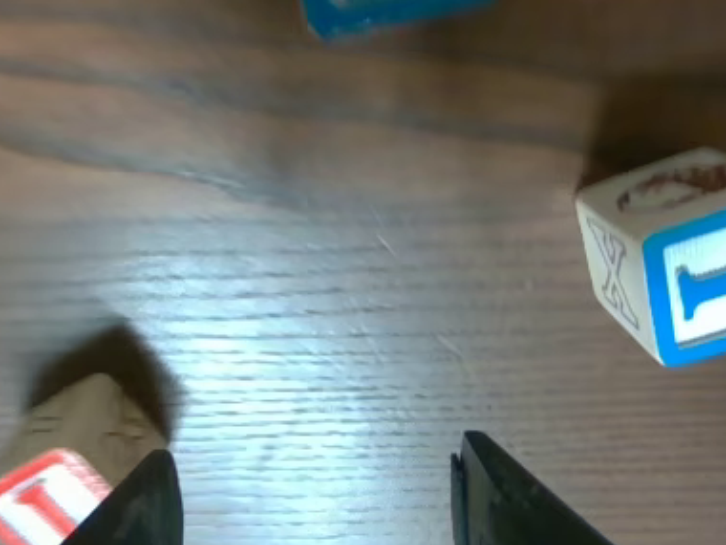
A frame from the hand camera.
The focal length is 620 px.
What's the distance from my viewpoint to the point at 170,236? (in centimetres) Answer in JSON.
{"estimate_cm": 14.0}
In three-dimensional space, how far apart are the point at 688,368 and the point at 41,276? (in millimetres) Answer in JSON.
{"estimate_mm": 162}
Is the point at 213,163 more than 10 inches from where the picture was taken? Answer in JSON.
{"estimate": false}
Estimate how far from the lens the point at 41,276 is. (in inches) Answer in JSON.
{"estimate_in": 5.5}
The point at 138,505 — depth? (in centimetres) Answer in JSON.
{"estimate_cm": 7.4}
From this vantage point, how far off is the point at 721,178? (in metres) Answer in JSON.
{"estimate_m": 0.126}
